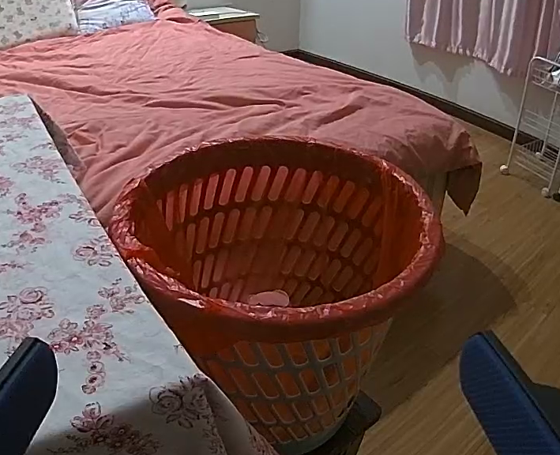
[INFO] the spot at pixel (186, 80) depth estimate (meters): 1.52
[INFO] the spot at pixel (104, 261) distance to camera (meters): 0.32
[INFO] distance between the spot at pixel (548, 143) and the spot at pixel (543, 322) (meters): 1.27
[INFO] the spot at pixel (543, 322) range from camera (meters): 1.27
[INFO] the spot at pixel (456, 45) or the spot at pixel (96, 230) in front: spot at pixel (96, 230)
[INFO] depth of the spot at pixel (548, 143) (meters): 2.17
